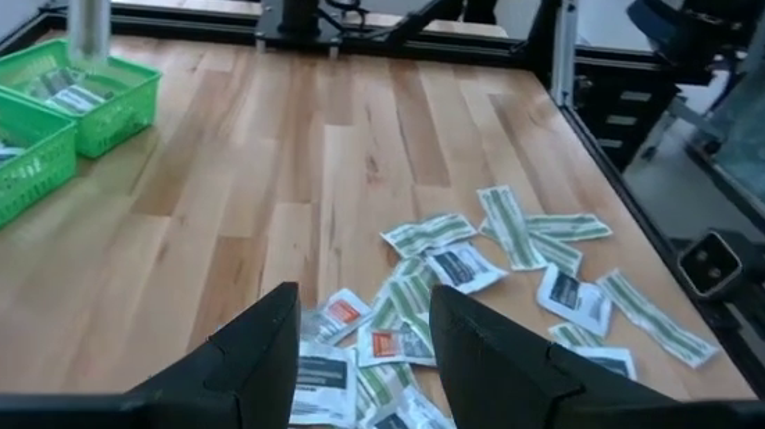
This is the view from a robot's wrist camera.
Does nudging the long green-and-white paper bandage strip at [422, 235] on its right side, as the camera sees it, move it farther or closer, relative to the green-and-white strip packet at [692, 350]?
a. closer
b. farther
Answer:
b
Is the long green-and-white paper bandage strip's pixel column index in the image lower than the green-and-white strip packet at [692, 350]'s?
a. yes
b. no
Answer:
a
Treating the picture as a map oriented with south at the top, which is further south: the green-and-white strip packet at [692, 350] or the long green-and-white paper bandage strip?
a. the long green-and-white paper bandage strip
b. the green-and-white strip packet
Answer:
a
